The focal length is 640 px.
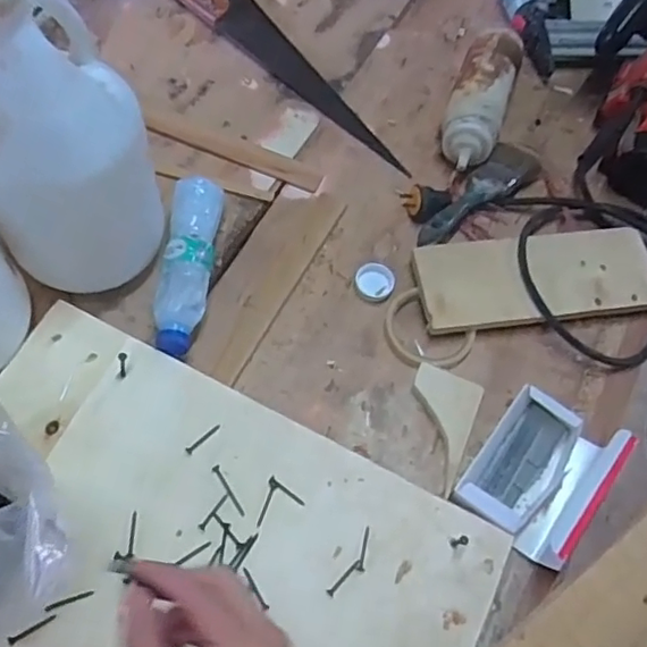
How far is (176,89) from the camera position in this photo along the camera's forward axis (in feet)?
2.524

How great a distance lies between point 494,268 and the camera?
678 millimetres

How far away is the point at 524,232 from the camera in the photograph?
698 mm

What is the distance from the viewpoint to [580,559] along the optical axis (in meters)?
0.580

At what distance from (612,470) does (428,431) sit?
0.537 feet

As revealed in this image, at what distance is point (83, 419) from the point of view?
56.9 centimetres

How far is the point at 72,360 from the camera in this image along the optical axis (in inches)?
23.38

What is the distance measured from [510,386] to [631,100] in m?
0.362

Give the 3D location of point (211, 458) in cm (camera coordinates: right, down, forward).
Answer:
(-9.8, 11.8, 56.4)

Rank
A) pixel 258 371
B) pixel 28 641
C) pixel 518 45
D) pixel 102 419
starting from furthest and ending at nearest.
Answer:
pixel 518 45, pixel 258 371, pixel 102 419, pixel 28 641

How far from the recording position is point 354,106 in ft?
2.584

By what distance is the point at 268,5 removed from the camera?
0.848 metres

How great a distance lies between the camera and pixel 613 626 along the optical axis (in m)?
0.513

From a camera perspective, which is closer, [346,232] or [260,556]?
[260,556]

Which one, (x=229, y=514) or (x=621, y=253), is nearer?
(x=229, y=514)

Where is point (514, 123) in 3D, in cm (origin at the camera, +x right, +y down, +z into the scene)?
(24.0, -25.1, 80.5)

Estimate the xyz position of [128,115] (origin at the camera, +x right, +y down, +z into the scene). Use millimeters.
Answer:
(-159, -170, 525)

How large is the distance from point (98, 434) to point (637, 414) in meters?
0.521

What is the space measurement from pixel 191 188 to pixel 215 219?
0.127 feet

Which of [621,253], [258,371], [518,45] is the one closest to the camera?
[258,371]

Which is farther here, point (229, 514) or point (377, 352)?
point (377, 352)

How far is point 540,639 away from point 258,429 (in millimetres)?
285

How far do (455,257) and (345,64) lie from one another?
1.020ft
